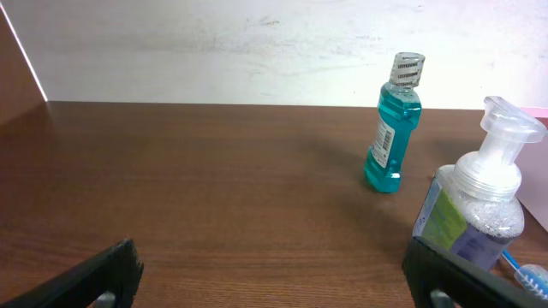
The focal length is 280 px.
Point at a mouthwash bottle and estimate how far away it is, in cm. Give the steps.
Position in the image: (393, 128)
Opposite edges: (381, 191), (411, 52)
Apparent size = sqrt((411 - 381)^2 + (191 - 52)^2) = 142 px
Physical size: about 17.7 cm
Depth = focal length * physical size / apparent size = 280 * 17.7 / 142 = 34.9 cm
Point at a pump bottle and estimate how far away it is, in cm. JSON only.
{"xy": [475, 210], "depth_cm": 21.5}
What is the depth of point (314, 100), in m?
0.62
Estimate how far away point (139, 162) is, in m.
0.44
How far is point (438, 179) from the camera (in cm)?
25.6
